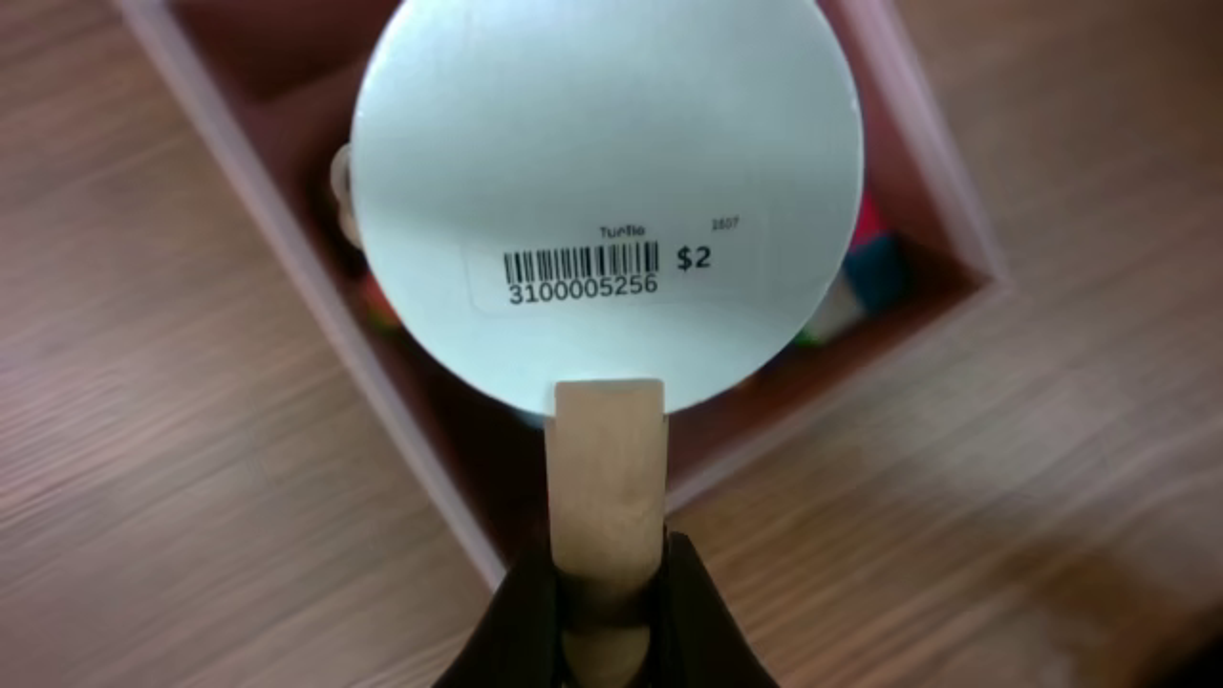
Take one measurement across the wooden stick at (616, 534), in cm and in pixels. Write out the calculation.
Actual size ~ 1.5 cm
Opposite edges: (551, 534), (662, 534)
Size in the image = 662 - 551 = 111 px
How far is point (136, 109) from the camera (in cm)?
22.8
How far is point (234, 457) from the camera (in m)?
0.241
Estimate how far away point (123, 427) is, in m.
0.233
